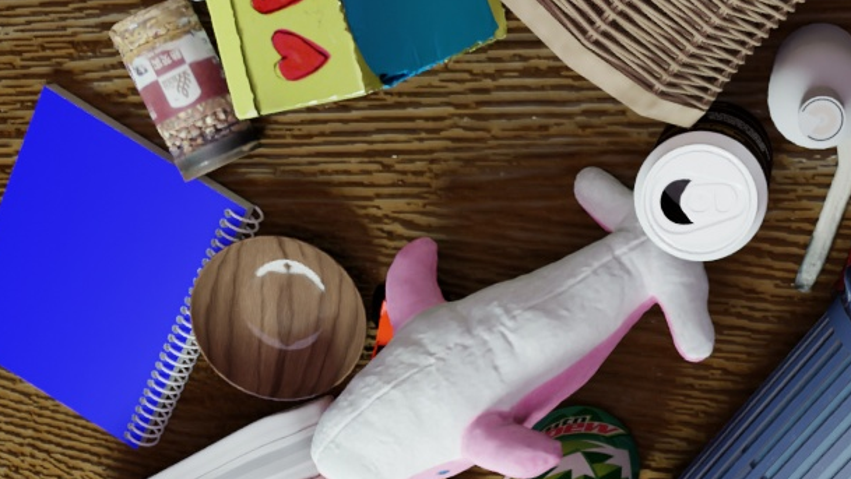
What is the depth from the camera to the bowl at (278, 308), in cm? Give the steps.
Opposite edges: (191, 318), (366, 318)
Actual size across the view ≈ 11.9 cm
Size in pixels = 366 − 191 = 175 px
Focal length ≈ 1280 px
Distance = focal length × actual size / size in pixels = 1280 × 11.9 / 175 = 87.0 cm
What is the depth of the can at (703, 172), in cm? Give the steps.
Opposite edges: (717, 101), (717, 260)
Actual size across the view ≈ 9.1 cm
Size in pixels = 260 − 101 = 159 px
Distance = focal length × actual size / size in pixels = 1280 × 9.1 / 159 = 73.3 cm
